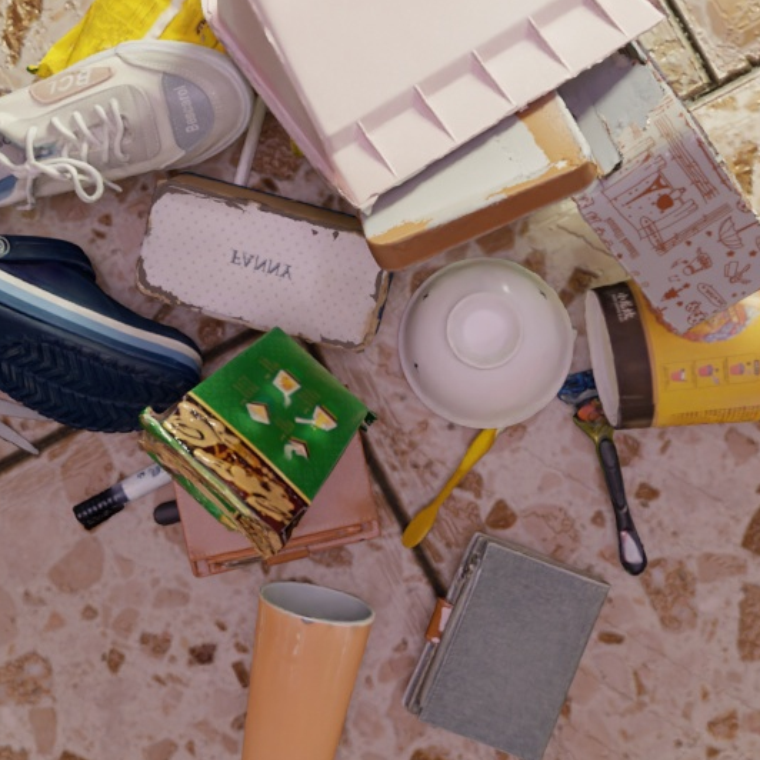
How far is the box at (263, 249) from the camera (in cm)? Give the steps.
Opposite edges: (145, 230), (387, 294)
Real span ≈ 16.9 cm
Apparent span = √((387 − 145)² + (294 − 230)²) = 250 px
Focal length ≈ 1310 px
Depth = focal length × real span ÷ apparent span = 1310 × 16.9 ÷ 250 = 88.6 cm
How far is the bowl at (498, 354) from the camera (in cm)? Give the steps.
Opposite edges: (399, 343), (574, 343)
Real span ≈ 11.6 cm
Apparent span = 574 − 399 = 175 px
Depth = focal length × real span ÷ apparent span = 1310 × 11.6 ÷ 175 = 86.8 cm
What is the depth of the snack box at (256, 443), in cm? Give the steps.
Opposite edges: (144, 409), (288, 542)
Real span ≈ 12.3 cm
Apparent span = √((288 − 144)² + (542 − 409)²) = 196 px
Depth = focal length × real span ÷ apparent span = 1310 × 12.3 ÷ 196 = 82.2 cm
